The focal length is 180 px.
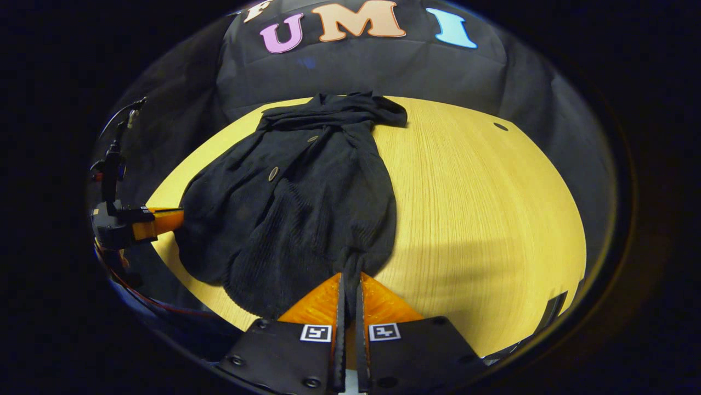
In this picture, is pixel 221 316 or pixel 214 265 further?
pixel 214 265

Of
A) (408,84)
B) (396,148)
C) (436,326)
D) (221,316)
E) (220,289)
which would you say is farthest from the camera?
(408,84)

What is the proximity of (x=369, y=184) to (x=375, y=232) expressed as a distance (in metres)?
0.069

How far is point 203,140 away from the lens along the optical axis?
79.8 cm

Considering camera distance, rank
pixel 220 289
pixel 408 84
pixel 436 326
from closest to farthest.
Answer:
pixel 436 326 → pixel 220 289 → pixel 408 84

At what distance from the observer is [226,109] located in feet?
2.762

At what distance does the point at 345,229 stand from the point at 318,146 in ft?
0.526

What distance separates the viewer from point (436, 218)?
169 mm

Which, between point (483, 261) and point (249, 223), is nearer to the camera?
point (483, 261)

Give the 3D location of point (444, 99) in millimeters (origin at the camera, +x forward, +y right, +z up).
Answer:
(537, 363, 444)

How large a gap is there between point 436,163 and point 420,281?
18.6cm

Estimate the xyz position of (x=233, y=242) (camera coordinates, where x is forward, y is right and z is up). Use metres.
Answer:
(0.156, -0.123, -0.050)

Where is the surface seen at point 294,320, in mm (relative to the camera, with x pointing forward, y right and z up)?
(69, -29, -71)

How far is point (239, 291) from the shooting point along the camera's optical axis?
110mm

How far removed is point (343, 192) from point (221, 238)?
15.1 centimetres

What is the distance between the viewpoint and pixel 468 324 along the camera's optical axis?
85 mm

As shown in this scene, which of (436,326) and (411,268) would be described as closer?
(436,326)

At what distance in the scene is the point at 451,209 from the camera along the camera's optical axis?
0.576 ft

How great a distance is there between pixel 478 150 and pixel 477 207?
7.09 inches

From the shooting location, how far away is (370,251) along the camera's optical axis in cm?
14.4

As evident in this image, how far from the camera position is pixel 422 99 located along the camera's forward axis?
1.893 feet

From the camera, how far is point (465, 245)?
0.142 meters

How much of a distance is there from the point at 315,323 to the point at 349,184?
160mm
